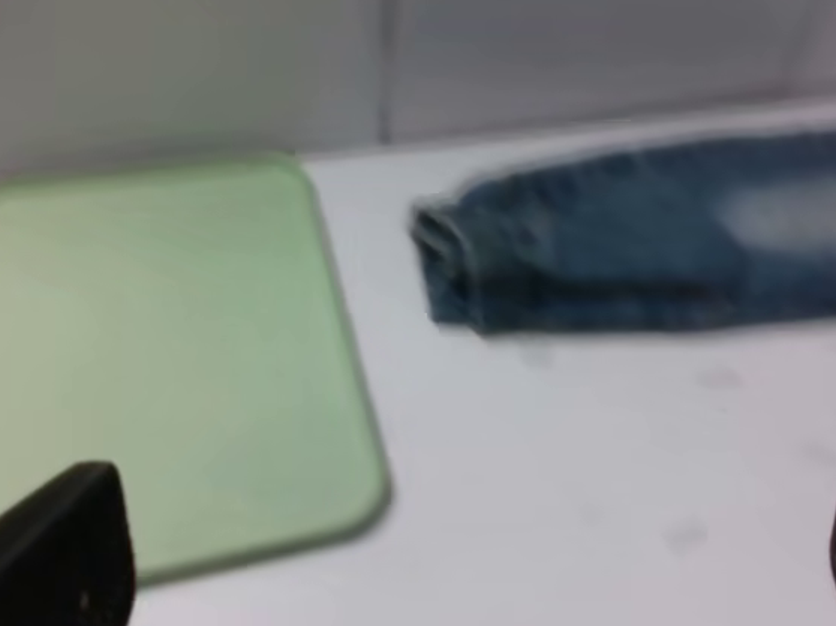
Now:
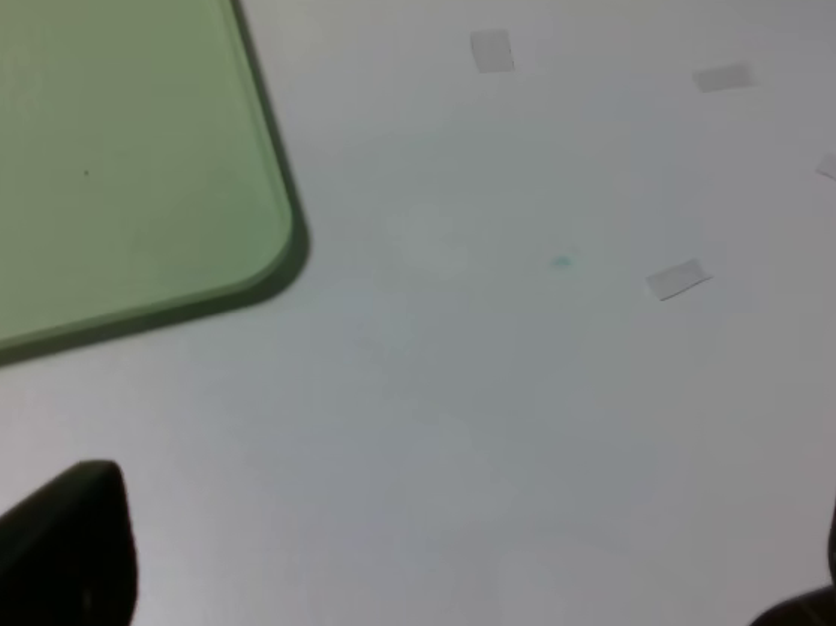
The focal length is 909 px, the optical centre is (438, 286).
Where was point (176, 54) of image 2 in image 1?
[291, 341]
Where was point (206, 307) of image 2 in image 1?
[313, 541]
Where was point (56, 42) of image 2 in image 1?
[200, 331]
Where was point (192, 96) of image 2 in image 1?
[303, 373]
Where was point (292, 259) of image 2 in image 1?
[381, 503]
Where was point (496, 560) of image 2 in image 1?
out of view
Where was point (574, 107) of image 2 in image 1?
[598, 384]
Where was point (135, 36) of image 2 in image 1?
[260, 327]
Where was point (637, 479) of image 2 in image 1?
out of view
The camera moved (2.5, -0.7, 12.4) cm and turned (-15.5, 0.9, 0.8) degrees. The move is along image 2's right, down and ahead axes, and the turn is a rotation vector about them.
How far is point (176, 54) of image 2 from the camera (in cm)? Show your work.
In image 1: (291, 341)
Lens distortion: small
Without the rotation = (291, 341) rotated by (15.5, -0.9, -0.8) degrees = (272, 94)
Disparity in x = 272 - 176 = 96 px
Pixels from centre = 272 - 438 = -166 px
Depth = (focal length * move right - pixels from centre * move ahead) / disparity = (909 * 2.5 - (-166) * 12.4) / 96 = (2272.5 - (-2058.4)) / 96 = 4330.9 / 96 = 45.1 cm
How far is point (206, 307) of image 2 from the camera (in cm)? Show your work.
In image 1: (313, 541)
Lens distortion: small
Without the rotation = (313, 541) rotated by (15.5, -0.9, -0.8) degrees = (305, 291)
Disparity in x = 305 - 206 = 99 px
Pixels from centre = 305 - 438 = -133 px
Depth = (focal length * move right - pixels from centre * move ahead) / disparity = (909 * 2.5 - (-133) * 12.4) / 99 = (2272.5 - (-1649.2)) / 99 = 3921.7 / 99 = 39.6 cm
